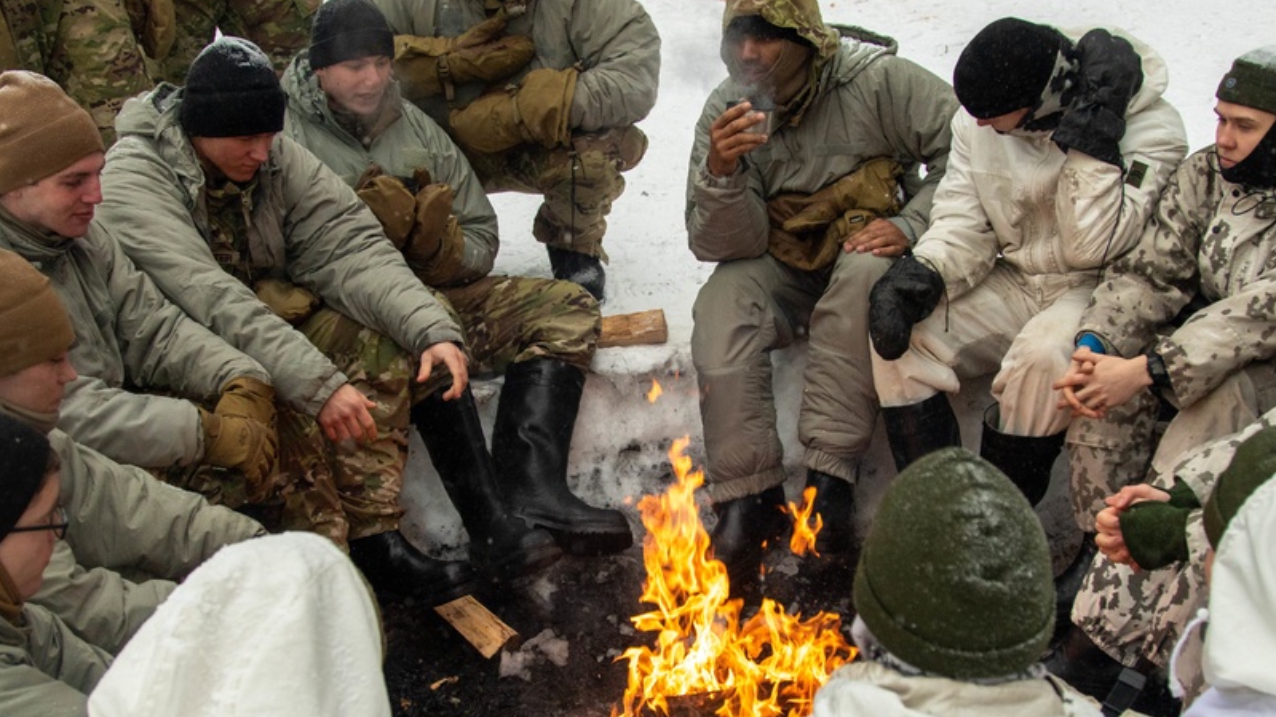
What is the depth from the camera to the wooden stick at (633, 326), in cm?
552.3
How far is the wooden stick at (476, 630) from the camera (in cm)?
459.0
